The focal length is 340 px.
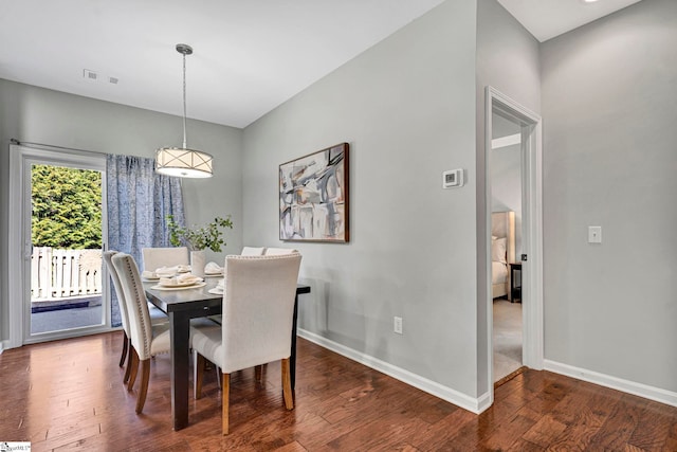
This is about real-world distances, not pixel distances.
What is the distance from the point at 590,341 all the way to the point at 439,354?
117cm

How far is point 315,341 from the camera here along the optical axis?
3.49 m

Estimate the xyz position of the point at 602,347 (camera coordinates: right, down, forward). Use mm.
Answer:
(1890, 871, 2418)

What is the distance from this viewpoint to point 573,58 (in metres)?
2.58

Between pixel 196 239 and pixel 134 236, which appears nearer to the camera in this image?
pixel 196 239

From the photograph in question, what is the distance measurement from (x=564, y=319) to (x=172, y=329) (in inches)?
109

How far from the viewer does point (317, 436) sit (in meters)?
1.85

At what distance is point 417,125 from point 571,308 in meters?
1.83

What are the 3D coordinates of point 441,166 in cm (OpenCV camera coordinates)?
(71, -41, 232)

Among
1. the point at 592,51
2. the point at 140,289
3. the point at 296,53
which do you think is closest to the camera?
the point at 140,289

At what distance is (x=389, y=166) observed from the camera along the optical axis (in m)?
2.71

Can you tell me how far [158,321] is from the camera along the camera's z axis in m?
2.54

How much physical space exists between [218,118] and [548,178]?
4.00 m

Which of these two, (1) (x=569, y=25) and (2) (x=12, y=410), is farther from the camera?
(1) (x=569, y=25)

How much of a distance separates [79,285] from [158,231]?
1.00m

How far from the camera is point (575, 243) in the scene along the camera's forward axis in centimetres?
256

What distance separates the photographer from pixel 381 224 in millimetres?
2787

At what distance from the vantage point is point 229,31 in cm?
265

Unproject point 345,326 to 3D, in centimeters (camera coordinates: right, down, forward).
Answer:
(6, 93, 312)

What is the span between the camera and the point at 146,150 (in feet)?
13.9

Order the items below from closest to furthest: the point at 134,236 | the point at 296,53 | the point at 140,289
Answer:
the point at 140,289
the point at 296,53
the point at 134,236

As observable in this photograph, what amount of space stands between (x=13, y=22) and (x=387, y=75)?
2853 millimetres

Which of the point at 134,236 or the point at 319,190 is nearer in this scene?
the point at 319,190
